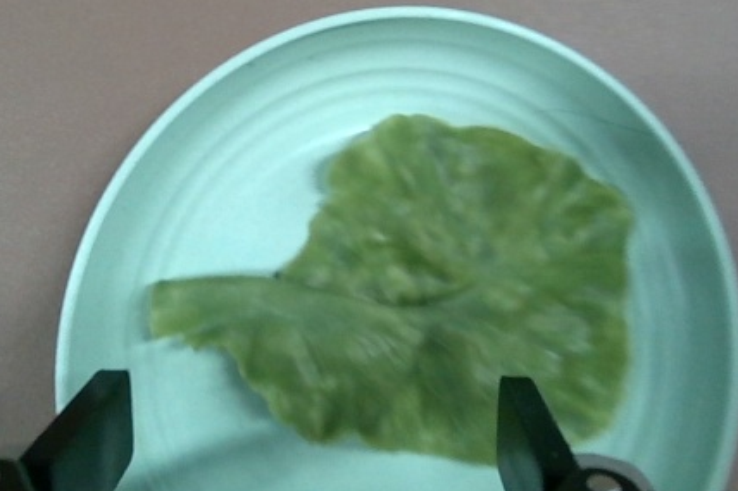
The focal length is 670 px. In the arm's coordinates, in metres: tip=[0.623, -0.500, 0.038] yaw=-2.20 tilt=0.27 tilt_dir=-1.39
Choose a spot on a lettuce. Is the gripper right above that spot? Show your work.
Lettuce: pixel (440, 288)
Where the gripper would land: (304, 389)
Offset right in the picture: about 0.041 m
Offset up in the picture: about 0.026 m
Picture right, in the arm's axes = (cos(yaw), sin(yaw)) = (cos(-2.20), sin(-2.20)) = (-0.589, -0.808)
Picture up, in the arm's axes = (-sin(yaw), cos(yaw)) = (0.808, -0.589)
Move = offset right * picture right + offset up * picture up = 0.041 * (-0.589, -0.808) + 0.026 * (0.808, -0.589) = (-0.003, -0.048) m
Goal = tip + move = (0.623, -0.500) + (-0.003, -0.048) = (0.620, -0.548) m
Length of the move = sqrt((-0.003)^2 + (-0.048)^2) = 0.048 m
Lined up (within 0.02 m)? 0.048 >= 0.02, so no
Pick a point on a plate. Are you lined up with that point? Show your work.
Plate: pixel (197, 204)
Where the gripper would land: (304, 389)
Offset right in the picture: about -0.030 m
Offset up in the picture: about 0.053 m
Picture right, in the arm's axes = (cos(yaw), sin(yaw)) = (cos(-2.20), sin(-2.20)) = (-0.589, -0.808)
Picture up, in the arm's axes = (-sin(yaw), cos(yaw)) = (0.808, -0.589)
Move = offset right * picture right + offset up * picture up = -0.030 * (-0.589, -0.808) + 0.053 * (0.808, -0.589) = (0.060, -0.007) m
Goal = tip + move = (0.623, -0.500) + (0.060, -0.007) = (0.683, -0.507) m
Length of the move = sqrt(0.060^2 + (-0.007)^2) = 0.060 m
Lined up (within 0.02 m)? 0.060 >= 0.02, so no
